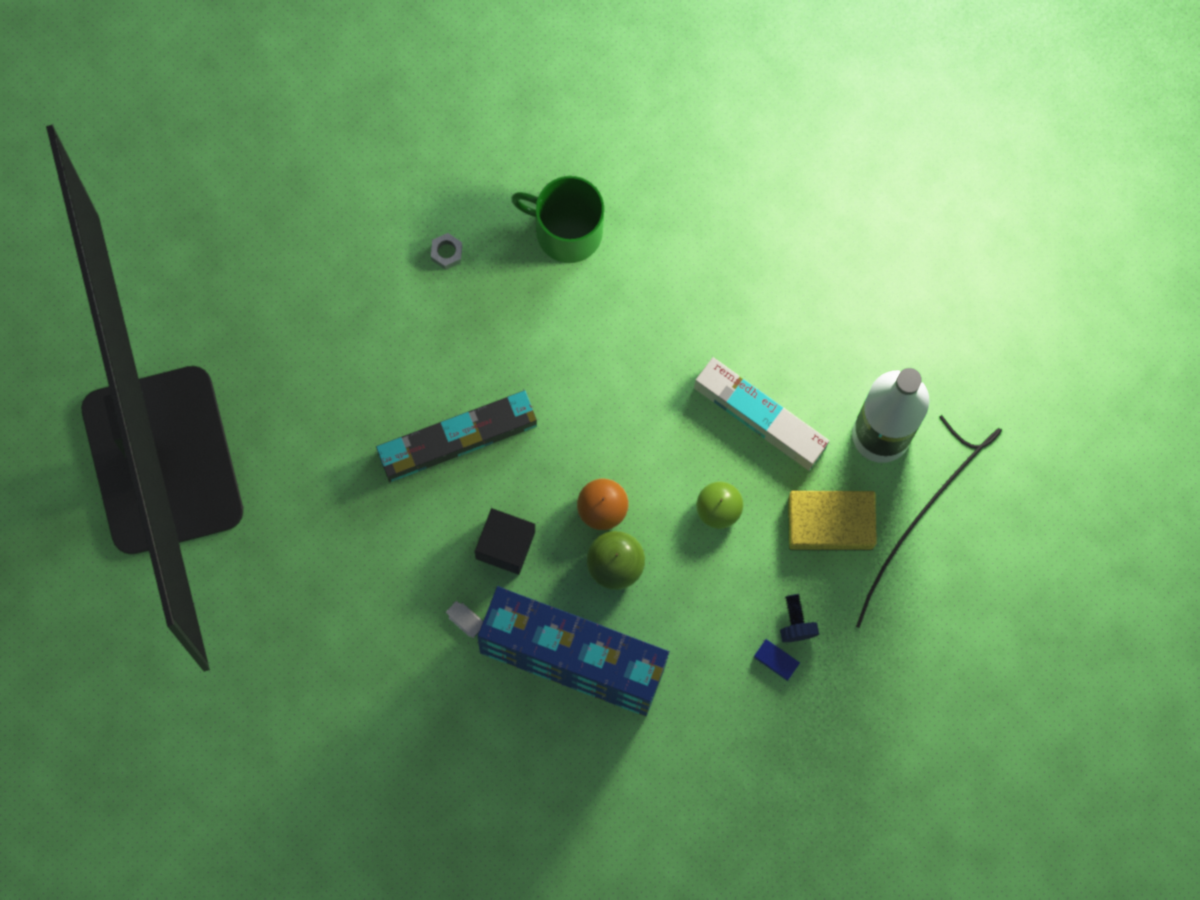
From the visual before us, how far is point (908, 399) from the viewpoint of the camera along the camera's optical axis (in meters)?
3.615

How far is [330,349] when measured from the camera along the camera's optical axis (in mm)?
3882

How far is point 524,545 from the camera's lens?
3.773m

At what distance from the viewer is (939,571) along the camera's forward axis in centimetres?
383.6

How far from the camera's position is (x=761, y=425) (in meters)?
3.824

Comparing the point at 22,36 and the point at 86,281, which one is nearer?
the point at 86,281

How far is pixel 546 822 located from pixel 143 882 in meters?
0.504

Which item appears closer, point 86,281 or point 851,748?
point 86,281

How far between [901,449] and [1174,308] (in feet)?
1.386

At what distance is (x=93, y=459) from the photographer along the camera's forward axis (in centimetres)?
383.7

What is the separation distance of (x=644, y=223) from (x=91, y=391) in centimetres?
74.4

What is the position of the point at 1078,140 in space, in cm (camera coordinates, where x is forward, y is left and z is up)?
(395.9, -62.8, 40.6)

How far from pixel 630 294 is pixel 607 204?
0.125 m

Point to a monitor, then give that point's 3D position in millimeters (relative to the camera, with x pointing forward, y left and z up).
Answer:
(152, 433), at (3845, 570, 21)

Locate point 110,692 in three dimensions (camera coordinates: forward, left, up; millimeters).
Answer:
(3785, 614, -304)

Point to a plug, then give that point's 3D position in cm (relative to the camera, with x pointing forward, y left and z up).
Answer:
(465, 619), at (380.3, 17.0, -21.4)

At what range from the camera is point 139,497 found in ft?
10.960

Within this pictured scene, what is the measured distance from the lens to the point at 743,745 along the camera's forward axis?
3786 mm

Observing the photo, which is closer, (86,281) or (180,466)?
(86,281)
